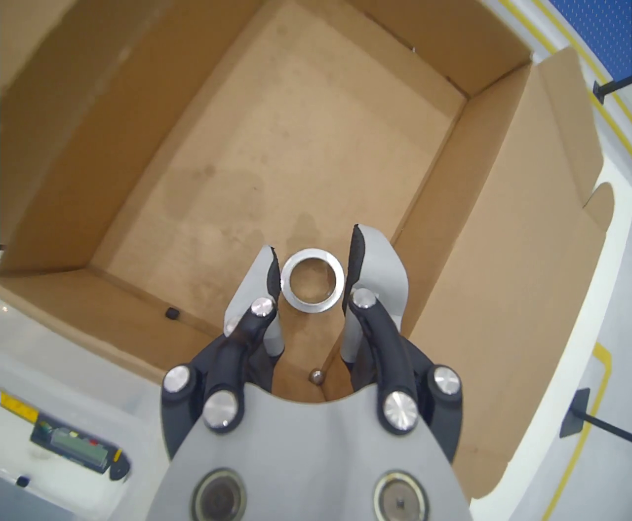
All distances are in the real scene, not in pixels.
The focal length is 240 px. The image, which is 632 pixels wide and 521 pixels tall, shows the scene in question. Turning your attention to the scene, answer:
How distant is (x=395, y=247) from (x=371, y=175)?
66 mm

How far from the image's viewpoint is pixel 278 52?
0.187 m

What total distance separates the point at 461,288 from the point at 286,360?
143 mm

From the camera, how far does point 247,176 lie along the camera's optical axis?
0.184m

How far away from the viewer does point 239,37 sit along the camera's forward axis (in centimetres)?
17.9

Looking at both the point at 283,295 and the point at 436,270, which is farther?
the point at 283,295

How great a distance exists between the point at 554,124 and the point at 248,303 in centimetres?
28.5

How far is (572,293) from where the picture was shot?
0.260 m

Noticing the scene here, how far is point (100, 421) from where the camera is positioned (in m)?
0.083

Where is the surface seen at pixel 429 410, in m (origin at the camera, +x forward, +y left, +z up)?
(0.063, -0.031, -0.044)

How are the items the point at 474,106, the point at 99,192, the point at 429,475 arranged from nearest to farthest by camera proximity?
the point at 429,475 → the point at 99,192 → the point at 474,106

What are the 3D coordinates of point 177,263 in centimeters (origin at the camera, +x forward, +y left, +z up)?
(17.5, 10.4, -1.0)

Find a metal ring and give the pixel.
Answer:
[310,289]

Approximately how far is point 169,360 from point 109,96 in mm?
144

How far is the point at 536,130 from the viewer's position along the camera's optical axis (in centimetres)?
17.5

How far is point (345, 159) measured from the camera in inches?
7.91

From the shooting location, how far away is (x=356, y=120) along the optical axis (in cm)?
20.2

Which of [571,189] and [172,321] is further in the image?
[571,189]
